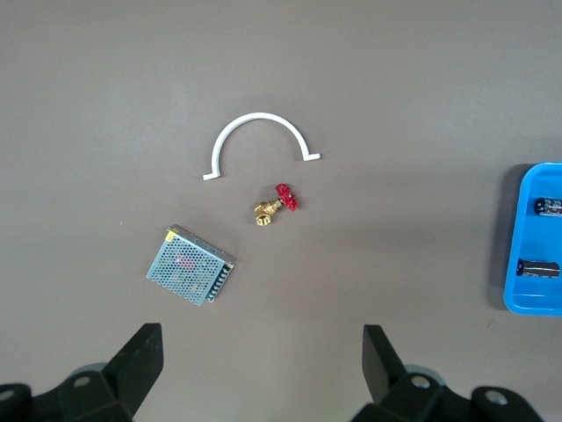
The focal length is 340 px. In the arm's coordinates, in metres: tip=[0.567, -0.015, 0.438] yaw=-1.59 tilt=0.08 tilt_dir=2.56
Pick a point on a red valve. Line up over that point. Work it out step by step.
Red valve: pixel (287, 198)
Where the gripper would land: (288, 211)
Error right in the image ≈ 0.000 m
Error up in the image ≈ 0.028 m
Image right, in the arm's axes = (cos(yaw), sin(yaw)) = (cos(-1.59), sin(-1.59)) = (-0.019, -1.000)
Image up, in the arm's axes = (-sin(yaw), cos(yaw)) = (1.000, -0.019)
Move = error right · image right + error up · image up = 0.000 · (-0.019, -1.000) + 0.028 · (1.000, -0.019) = (0.028, -0.001) m
Goal = tip + move = (0.567, -0.015) + (0.028, -0.001) = (0.595, -0.016) m
Length of the move = √(0.028² + (-0.001)²) = 0.028 m
Lined up before moving (within 0.02 m)? 0.028 ≥ 0.02, so no
